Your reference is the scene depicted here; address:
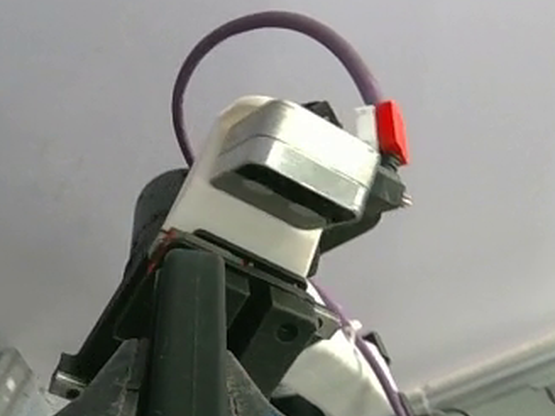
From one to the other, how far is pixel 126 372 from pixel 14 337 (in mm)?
775

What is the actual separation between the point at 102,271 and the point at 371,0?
42.0 cm

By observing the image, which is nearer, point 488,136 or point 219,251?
point 219,251

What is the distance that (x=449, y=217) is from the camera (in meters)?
0.78

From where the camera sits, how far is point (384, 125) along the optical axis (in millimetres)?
228

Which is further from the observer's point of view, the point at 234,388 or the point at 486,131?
the point at 486,131

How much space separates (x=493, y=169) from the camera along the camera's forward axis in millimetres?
763

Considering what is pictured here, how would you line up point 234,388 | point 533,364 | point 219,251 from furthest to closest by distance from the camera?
1. point 533,364
2. point 219,251
3. point 234,388

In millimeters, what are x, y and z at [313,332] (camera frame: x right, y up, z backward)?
(13, -45, -238)

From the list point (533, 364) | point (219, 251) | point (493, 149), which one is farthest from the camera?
point (533, 364)

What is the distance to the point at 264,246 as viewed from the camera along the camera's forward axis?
24.7cm

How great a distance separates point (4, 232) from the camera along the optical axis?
75.7 centimetres

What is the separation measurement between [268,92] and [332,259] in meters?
0.21

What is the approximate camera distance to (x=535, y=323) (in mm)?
841

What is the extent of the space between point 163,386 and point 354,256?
0.70 m

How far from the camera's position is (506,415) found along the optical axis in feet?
2.70

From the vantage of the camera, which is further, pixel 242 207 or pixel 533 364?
pixel 533 364

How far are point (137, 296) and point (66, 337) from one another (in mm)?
635

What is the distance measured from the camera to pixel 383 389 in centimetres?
51.3

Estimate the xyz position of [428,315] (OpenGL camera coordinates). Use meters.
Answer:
(0.182, -0.132, -0.826)

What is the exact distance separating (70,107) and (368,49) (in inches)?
12.54

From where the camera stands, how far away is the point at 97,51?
2.287ft

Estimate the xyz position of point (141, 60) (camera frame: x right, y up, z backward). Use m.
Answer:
(-0.144, 0.155, -0.701)
